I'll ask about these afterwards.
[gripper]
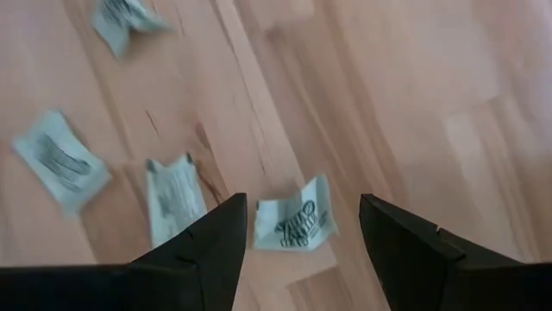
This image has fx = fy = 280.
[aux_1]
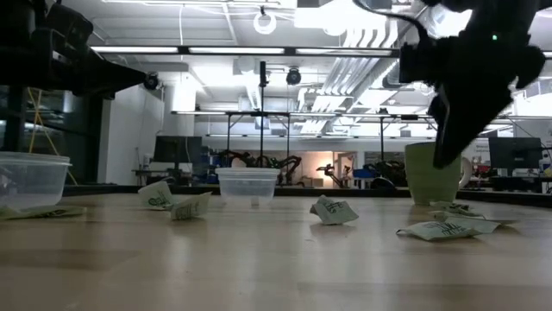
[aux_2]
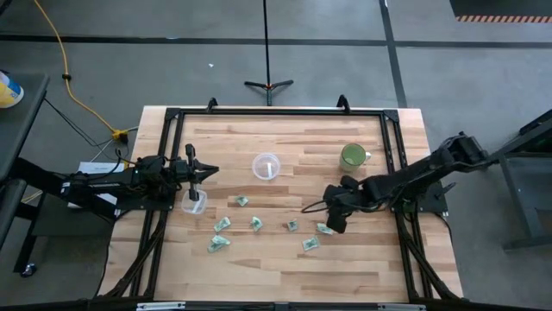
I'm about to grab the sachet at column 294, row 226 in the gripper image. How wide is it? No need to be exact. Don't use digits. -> Three centimetres.
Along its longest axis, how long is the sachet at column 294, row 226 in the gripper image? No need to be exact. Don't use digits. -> Five centimetres.
